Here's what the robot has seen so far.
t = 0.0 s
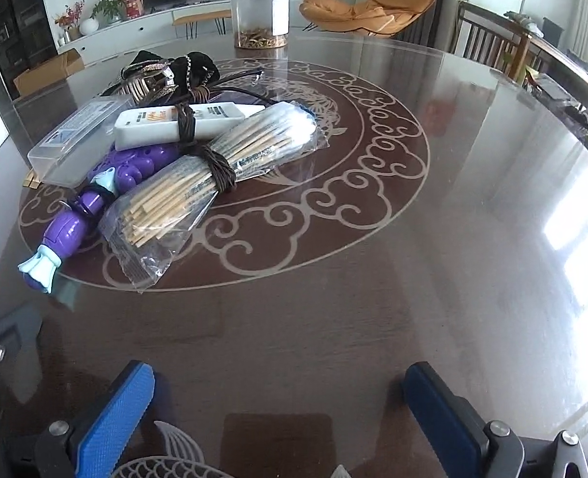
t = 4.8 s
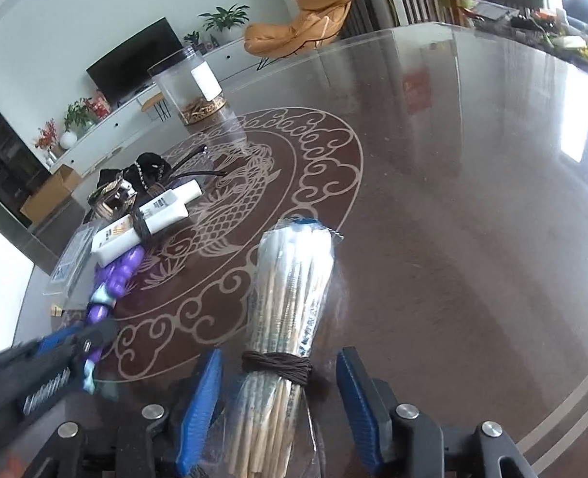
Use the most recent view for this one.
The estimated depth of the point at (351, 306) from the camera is 143mm.
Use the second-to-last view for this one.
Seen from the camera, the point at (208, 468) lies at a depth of 83mm.
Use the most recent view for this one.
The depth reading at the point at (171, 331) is 169mm.
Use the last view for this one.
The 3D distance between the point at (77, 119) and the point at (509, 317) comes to 3333mm.
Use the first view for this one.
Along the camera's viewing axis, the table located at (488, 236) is 163mm out.
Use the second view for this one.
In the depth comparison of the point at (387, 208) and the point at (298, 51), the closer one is the point at (387, 208).
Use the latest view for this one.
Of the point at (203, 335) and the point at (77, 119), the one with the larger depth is the point at (77, 119).
